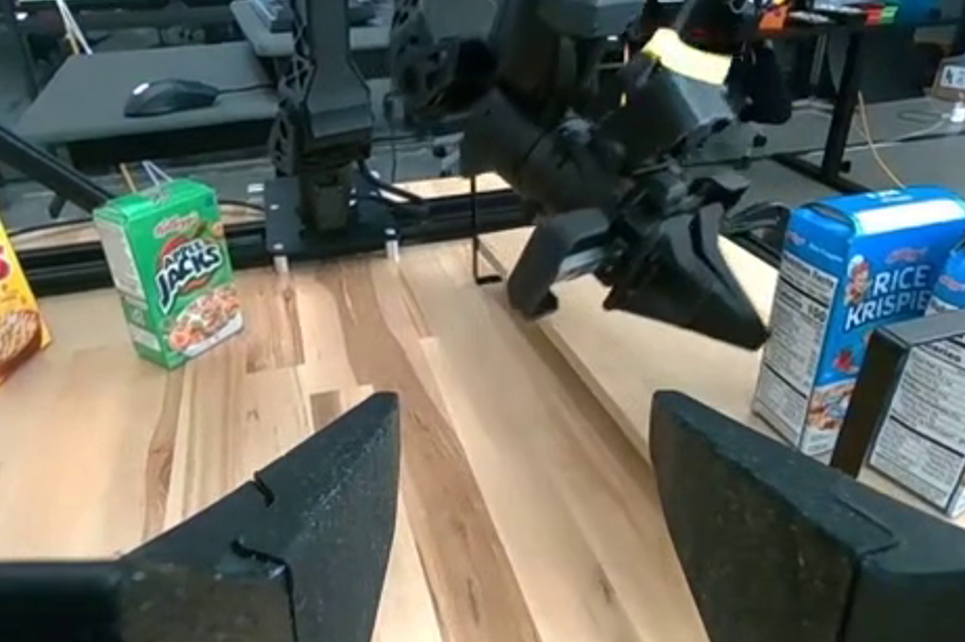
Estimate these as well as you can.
Which way should the wrist camera pan, right or left, to push the blue cereal box located at <871, 241> out of the image soonest?

left

Would swinging the camera left bring the green cereal box located at <160, 226> closer to the middle of the image?

yes

